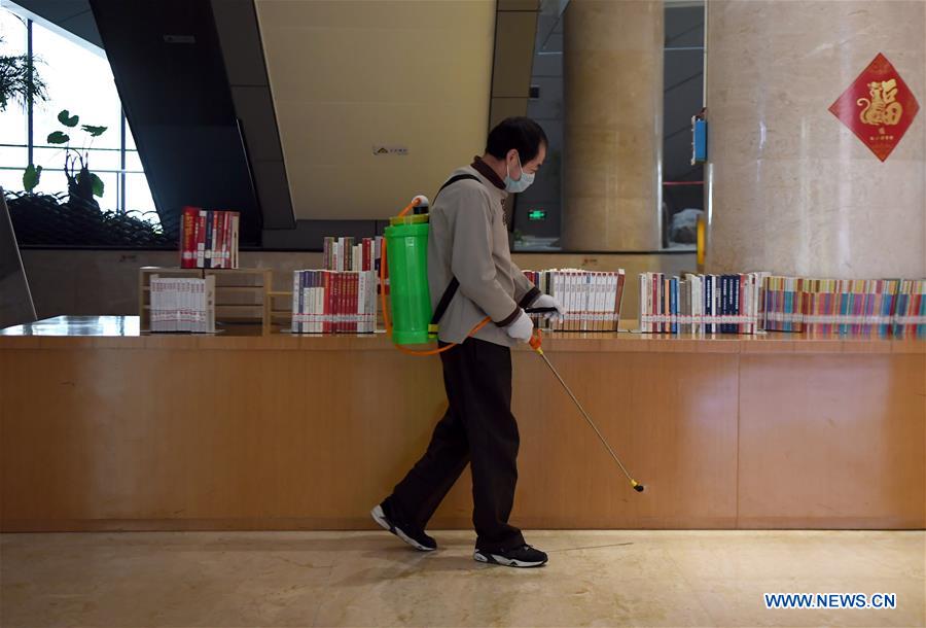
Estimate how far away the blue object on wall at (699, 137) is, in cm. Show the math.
Edge pixels: (699, 116), (698, 163)
True size ≈ 24.9 cm
Size in pixels = √((699 − 698)² + (163 − 116)²) = 47 px
Focal length ≈ 970 px
Distance = focal length × true size / size in pixels = 970 × 24.9 / 47 = 513.9 cm
